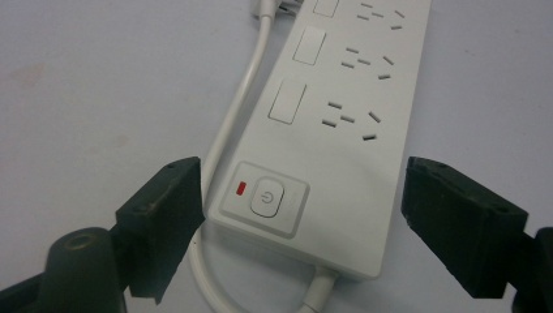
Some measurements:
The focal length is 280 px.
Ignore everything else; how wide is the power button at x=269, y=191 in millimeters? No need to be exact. About 13 mm.
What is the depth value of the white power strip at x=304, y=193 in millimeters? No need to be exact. About 140 mm.
